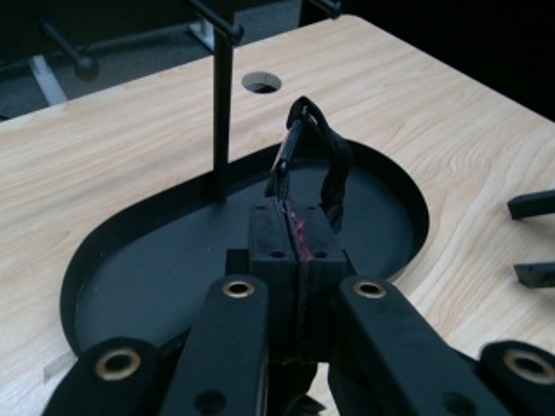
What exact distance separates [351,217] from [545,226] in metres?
0.184

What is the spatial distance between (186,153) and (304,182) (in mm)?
120

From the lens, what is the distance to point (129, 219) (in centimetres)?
28.5

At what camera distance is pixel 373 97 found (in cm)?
47.1

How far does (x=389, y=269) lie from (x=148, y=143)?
10.09 inches

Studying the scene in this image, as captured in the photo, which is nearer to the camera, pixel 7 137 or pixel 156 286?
pixel 156 286

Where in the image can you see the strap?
[337, 172]

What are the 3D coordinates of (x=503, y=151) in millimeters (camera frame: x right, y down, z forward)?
(246, -62, 433)

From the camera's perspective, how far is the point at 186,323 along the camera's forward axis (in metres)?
0.260

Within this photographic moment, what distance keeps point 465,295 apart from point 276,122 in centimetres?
24.7

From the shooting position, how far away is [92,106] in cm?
39.7

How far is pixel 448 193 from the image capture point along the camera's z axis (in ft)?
1.246

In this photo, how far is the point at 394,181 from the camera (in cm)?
35.7

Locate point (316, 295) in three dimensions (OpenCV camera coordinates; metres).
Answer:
(0.008, 0.019, 0.082)

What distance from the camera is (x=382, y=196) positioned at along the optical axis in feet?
1.195

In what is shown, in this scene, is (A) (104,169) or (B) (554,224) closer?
(A) (104,169)

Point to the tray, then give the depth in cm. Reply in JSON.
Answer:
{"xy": [137, 286], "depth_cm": 27.1}

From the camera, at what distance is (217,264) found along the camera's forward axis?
292 millimetres
